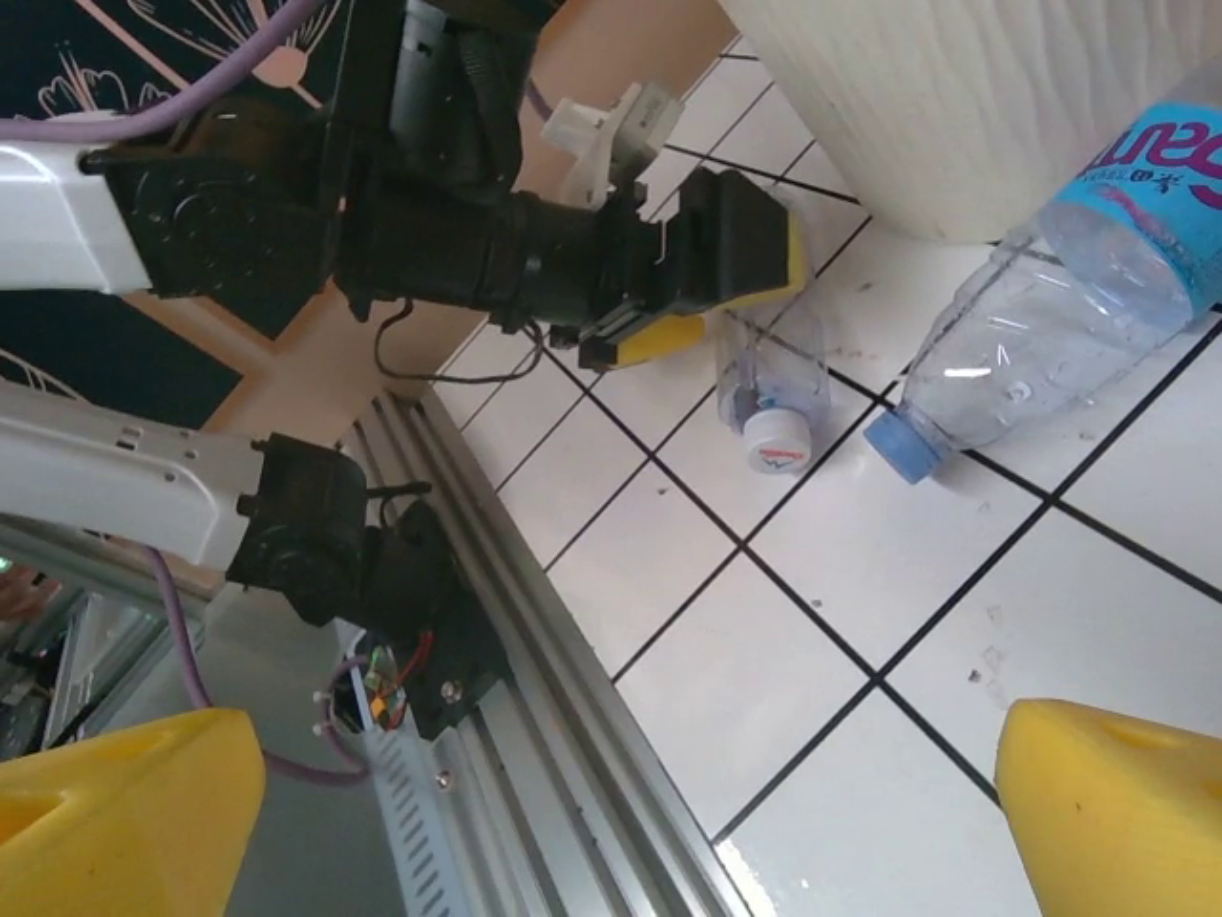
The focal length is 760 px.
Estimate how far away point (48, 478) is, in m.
0.36
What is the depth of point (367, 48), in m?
0.26
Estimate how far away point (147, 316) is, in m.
0.65
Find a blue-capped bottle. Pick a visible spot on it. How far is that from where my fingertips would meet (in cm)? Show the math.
Where the fingertips would meet: pixel (627, 745), depth ≈ 9.3 cm
Blue-capped bottle: pixel (1041, 306), depth ≈ 27.4 cm
Ahead = object depth - fingertip depth = 27.4 - 9.3 = 18.1 cm
Right of the fingertips ≈ 15.6 cm
Down from the fingertips ≈ -9.3 cm
Straight-line distance = sqrt(ahead^2 + right^2 + down^2) = sqrt(18.1^2 + 15.6^2 + (-9.3)^2) = 25.6 cm
